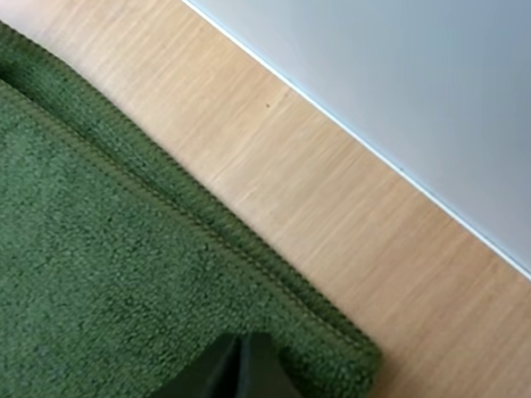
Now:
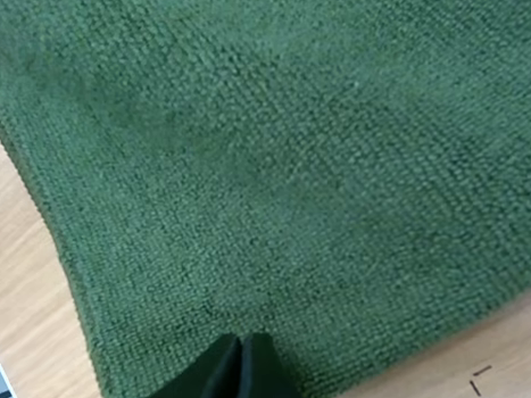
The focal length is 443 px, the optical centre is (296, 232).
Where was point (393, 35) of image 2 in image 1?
out of view
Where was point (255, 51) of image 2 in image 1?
out of view
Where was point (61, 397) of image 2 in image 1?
out of view
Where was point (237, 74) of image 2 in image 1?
out of view
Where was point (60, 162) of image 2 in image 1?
out of view
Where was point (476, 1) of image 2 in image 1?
out of view
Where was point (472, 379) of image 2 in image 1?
out of view
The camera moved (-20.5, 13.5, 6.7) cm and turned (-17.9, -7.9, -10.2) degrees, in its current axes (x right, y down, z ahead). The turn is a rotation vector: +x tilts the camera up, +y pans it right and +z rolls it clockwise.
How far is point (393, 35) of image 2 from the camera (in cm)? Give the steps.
Match in image 1: out of view, so can't triangulate
Depth ≈ 11.0 cm
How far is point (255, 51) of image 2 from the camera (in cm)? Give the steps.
Match in image 1: out of view, so can't triangulate
Depth ≈ 11.5 cm
